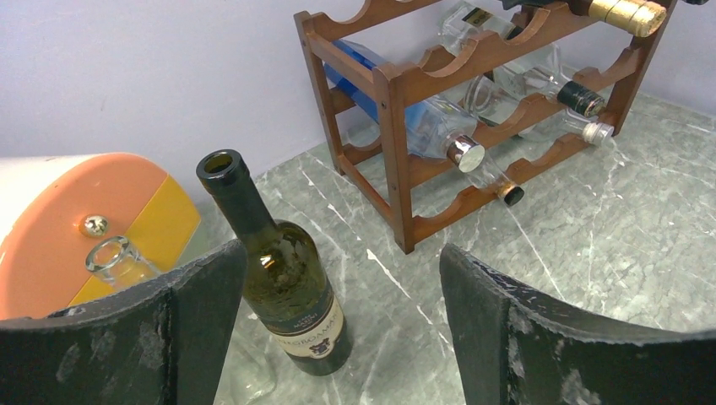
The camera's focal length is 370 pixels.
In the image, does the wine rack at pixel (398,84) appear up or down from the wine bottle at pixel (291,299)?

Up

Which way — right or left — should the gripper move to back off from the wine bottle at pixel (291,299)?

Right

Tell me: left or right, which way does the wine rack at pixel (398,84) have to move in this photo to be in line with the gripper?

Left

